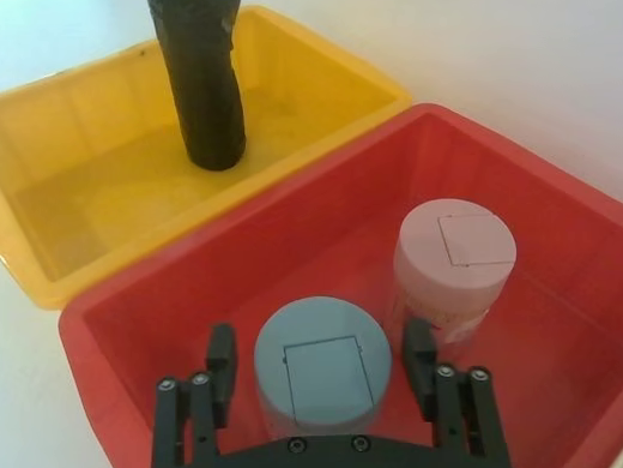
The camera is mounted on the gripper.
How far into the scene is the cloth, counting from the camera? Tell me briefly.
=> This photo doesn't show any cloth.
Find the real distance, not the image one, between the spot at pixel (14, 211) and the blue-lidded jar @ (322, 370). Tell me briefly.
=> Approximately 185 mm.
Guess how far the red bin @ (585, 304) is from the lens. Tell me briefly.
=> 255 mm from the camera.
